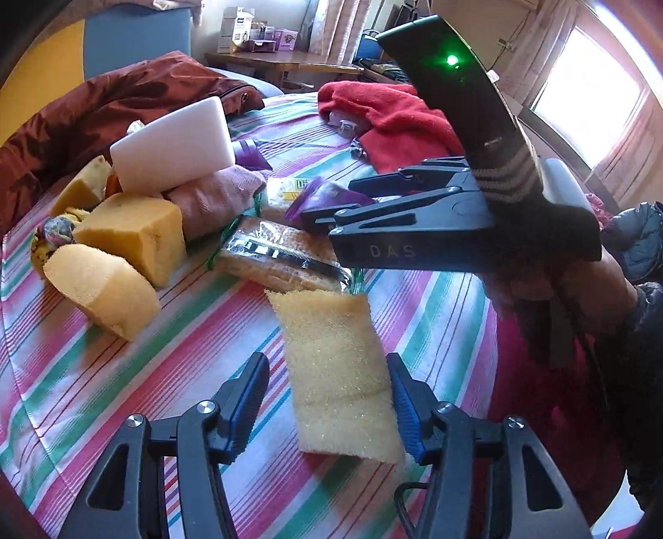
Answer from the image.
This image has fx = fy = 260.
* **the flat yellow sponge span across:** 4.1cm
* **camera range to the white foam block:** 13.6cm
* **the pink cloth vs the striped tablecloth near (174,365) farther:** The pink cloth
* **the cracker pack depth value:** 16.7cm
